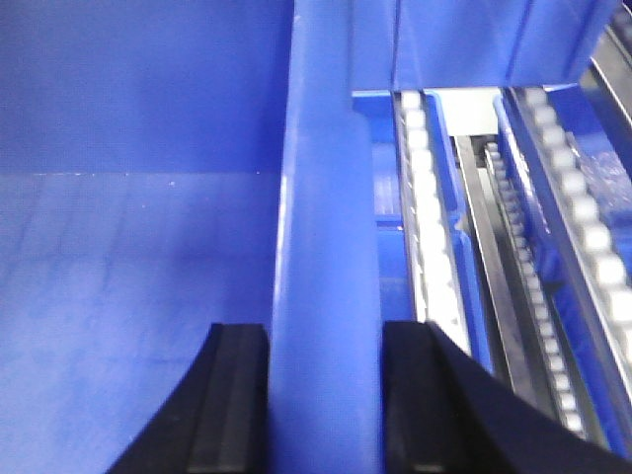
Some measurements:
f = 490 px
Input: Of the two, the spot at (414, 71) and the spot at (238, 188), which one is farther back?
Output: The spot at (414, 71).
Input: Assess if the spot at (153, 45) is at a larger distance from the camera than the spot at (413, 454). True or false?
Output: True.
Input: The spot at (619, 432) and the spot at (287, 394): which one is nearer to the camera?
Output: The spot at (287, 394).
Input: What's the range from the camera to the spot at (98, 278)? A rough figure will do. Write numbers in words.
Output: Twenty-nine centimetres.
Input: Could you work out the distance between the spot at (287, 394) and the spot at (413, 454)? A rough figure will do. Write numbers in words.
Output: Three centimetres.
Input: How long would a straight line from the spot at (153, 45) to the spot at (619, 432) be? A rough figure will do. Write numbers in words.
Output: Thirty-seven centimetres.
